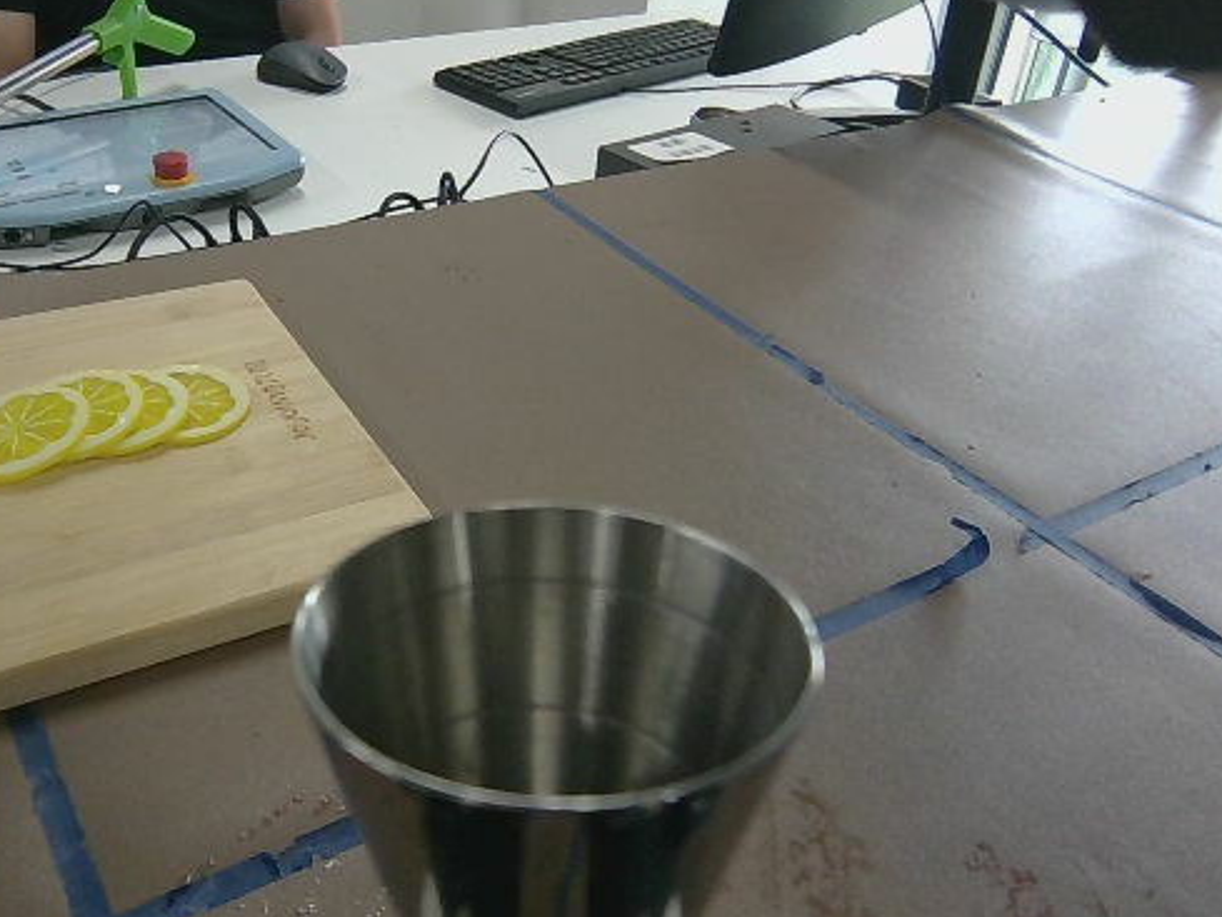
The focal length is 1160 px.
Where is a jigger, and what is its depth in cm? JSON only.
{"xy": [558, 695], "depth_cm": 15.7}
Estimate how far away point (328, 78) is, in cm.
125.8
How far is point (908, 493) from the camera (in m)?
0.505
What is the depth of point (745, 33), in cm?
89.7
